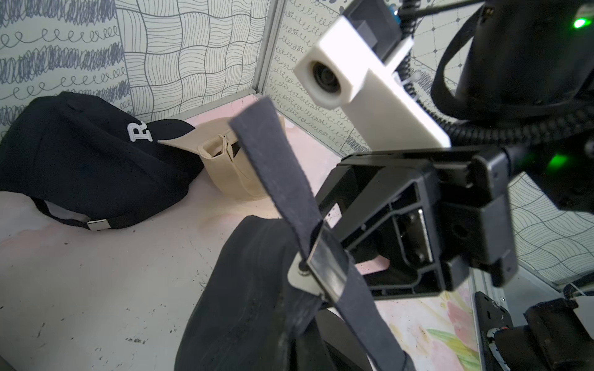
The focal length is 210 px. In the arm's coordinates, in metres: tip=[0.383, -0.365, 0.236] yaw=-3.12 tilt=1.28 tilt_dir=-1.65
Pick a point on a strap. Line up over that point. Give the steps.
Strap: at (246, 124)
Where the gripper would land: (293, 298)
Offset right in the image ≈ -0.035 m
Offset up in the image ≈ 0.012 m
Image right, in the arm's axes = (cos(yaw), sin(yaw)) = (cos(-3.12), sin(-3.12)) = (-1.000, -0.022)
Image up, in the arm's axes = (-sin(yaw), cos(yaw)) = (0.022, -1.000)
Move = offset right · image right + offset up · image up = -0.035 · (-1.000, -0.022) + 0.012 · (0.022, -1.000) = (0.035, -0.011) m
Goal = tip + move = (0.383, -0.365) + (0.035, -0.011) = (0.418, -0.376) m
Length of the move = √(0.035² + (-0.011)²) = 0.037 m
Lined up already (within 0.02 m)? 0.037 ≥ 0.02, so no
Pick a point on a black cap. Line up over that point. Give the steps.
Black cap: at (83, 157)
Where the gripper would land: (293, 298)
Offset right in the image ≈ -0.222 m
Offset up in the image ≈ 0.165 m
Image right, in the arm's axes = (cos(yaw), sin(yaw)) = (cos(-3.12), sin(-3.12)) = (-1.000, -0.022)
Image up, in the arm's axes = (-sin(yaw), cos(yaw)) = (0.022, -1.000)
Move = offset right · image right + offset up · image up = -0.222 · (-1.000, -0.022) + 0.165 · (0.022, -1.000) = (0.226, -0.160) m
Goal = tip + move = (0.383, -0.365) + (0.226, -0.160) = (0.609, -0.525) m
Length of the move = √(0.226² + (-0.160)²) = 0.277 m
Lined up already (within 0.02 m)? 0.277 ≥ 0.02, so no
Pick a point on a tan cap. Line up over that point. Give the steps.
Tan cap: at (227, 165)
Where the gripper would land: (293, 298)
Offset right in the image ≈ -0.057 m
Offset up in the image ≈ 0.176 m
Image right, in the arm's axes = (cos(yaw), sin(yaw)) = (cos(-3.12), sin(-3.12)) = (-1.000, -0.022)
Image up, in the arm's axes = (-sin(yaw), cos(yaw)) = (0.022, -1.000)
Move = offset right · image right + offset up · image up = -0.057 · (-1.000, -0.022) + 0.176 · (0.022, -1.000) = (0.061, -0.175) m
Goal = tip + move = (0.383, -0.365) + (0.061, -0.175) = (0.444, -0.540) m
Length of the move = √(0.061² + (-0.175)²) = 0.185 m
Lined up already (within 0.02 m)? 0.185 ≥ 0.02, so no
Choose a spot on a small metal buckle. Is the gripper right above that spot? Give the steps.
Small metal buckle: at (96, 224)
Where the gripper would land: (293, 298)
Offset right in the image ≈ -0.198 m
Offset up in the image ≈ 0.117 m
Image right, in the arm's axes = (cos(yaw), sin(yaw)) = (cos(-3.12), sin(-3.12)) = (-1.000, -0.022)
Image up, in the arm's axes = (-sin(yaw), cos(yaw)) = (0.022, -1.000)
Move = offset right · image right + offset up · image up = -0.198 · (-1.000, -0.022) + 0.117 · (0.022, -1.000) = (0.201, -0.113) m
Goal = tip + move = (0.383, -0.365) + (0.201, -0.113) = (0.584, -0.478) m
Length of the move = √(0.201² + (-0.113)²) = 0.231 m
Lined up (within 0.02 m)? 0.231 ≥ 0.02, so no
